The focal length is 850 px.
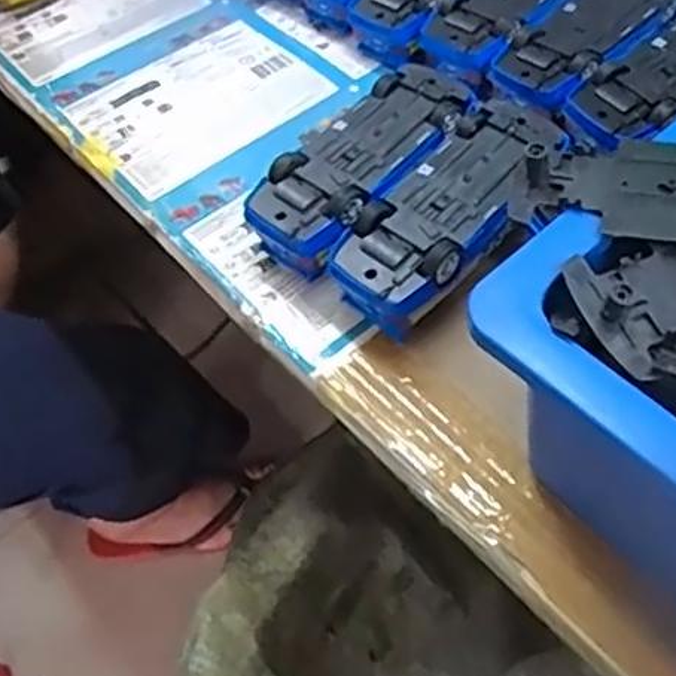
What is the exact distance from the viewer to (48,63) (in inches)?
21.99

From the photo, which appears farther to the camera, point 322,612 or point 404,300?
point 322,612

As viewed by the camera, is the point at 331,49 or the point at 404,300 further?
the point at 331,49

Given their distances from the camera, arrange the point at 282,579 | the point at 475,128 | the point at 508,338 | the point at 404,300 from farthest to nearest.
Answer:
the point at 282,579 > the point at 475,128 > the point at 404,300 > the point at 508,338

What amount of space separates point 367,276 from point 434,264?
3.0 cm

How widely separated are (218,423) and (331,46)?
347 millimetres

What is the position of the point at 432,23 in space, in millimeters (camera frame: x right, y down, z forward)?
(55, -184, 475)

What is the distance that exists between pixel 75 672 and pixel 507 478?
0.878 metres

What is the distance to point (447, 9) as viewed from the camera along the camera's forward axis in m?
0.476

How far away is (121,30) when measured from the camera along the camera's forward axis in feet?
1.872

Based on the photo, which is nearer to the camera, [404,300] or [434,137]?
[404,300]

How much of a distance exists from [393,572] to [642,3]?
1.361ft

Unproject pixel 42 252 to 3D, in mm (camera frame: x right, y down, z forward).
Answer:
(-390, -118, 1155)

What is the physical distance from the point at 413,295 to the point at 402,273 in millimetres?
12

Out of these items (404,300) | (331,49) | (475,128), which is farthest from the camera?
(331,49)

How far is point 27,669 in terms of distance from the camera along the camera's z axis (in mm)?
1082

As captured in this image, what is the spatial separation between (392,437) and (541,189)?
131mm

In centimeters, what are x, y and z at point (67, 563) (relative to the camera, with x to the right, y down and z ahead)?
(-33.6, 27.7, 114.2)

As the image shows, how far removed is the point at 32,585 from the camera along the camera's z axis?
1.135 meters

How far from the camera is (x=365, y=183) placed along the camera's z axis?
40.2 cm

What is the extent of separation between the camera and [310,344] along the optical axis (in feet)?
1.327

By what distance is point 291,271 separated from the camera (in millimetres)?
427

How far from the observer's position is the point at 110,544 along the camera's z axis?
112.4 cm
